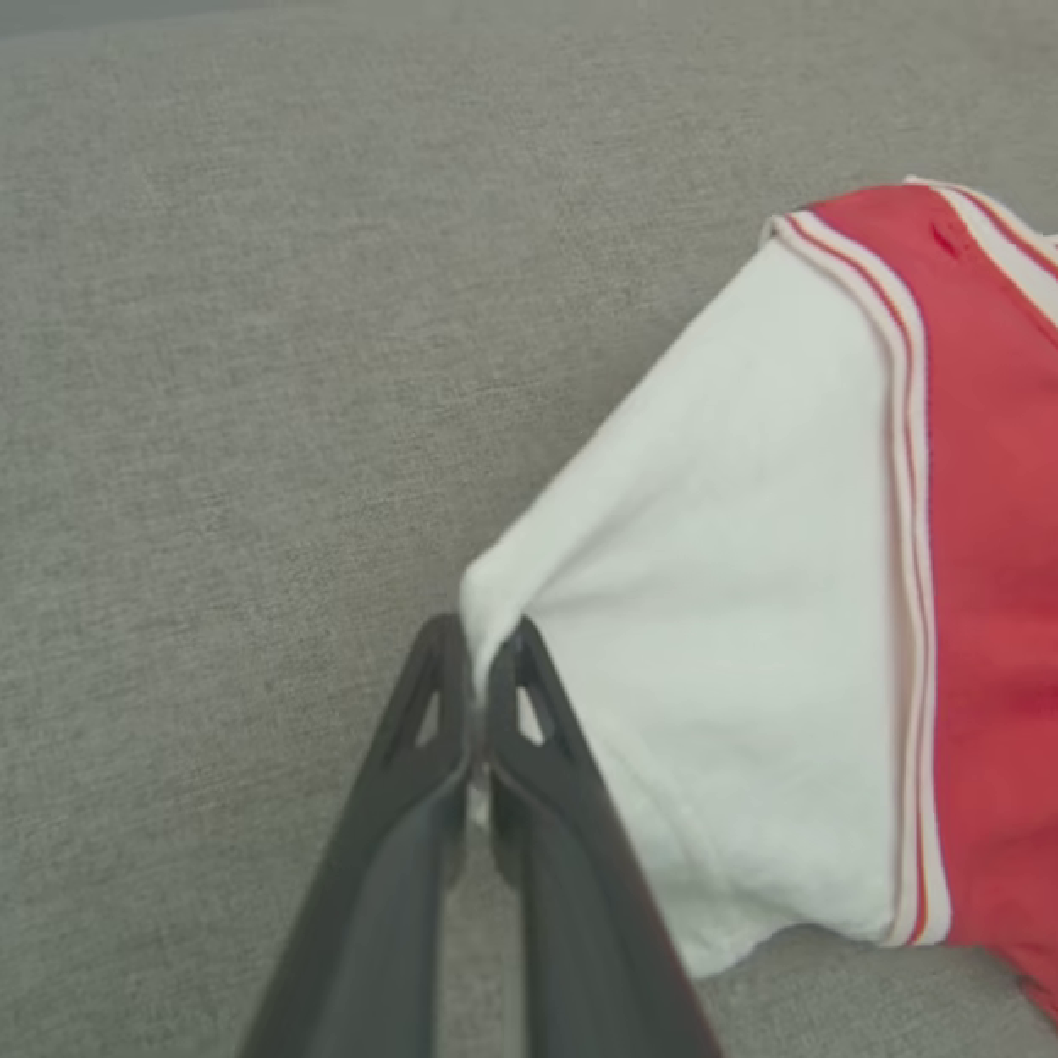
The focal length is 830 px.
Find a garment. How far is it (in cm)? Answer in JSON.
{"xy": [857, 561], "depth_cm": 16.4}
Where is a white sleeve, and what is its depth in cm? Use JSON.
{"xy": [698, 569], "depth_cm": 14.3}
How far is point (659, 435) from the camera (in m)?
0.131
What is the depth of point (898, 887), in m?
0.179
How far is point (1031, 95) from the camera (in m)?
0.318
